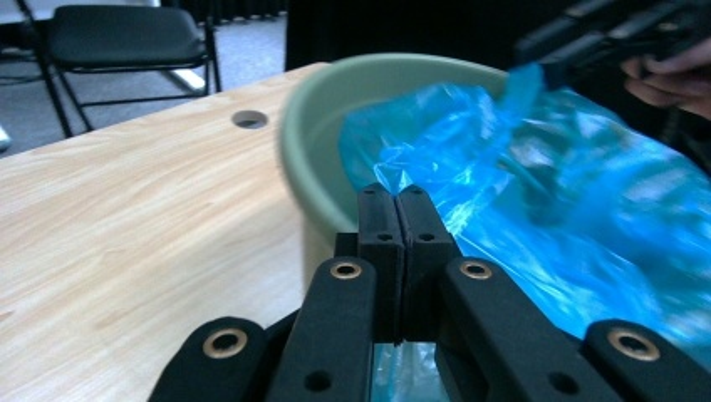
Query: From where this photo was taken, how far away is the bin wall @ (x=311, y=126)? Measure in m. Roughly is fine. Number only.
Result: 0.22
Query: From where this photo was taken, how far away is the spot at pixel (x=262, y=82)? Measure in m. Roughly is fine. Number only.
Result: 0.60
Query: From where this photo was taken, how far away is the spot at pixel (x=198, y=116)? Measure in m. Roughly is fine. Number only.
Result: 0.50
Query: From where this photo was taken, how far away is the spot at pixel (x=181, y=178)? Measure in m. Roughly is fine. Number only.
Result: 0.41
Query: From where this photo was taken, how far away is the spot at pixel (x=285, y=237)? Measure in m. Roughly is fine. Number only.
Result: 0.37
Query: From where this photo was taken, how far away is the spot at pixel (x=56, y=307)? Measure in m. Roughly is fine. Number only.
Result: 0.28
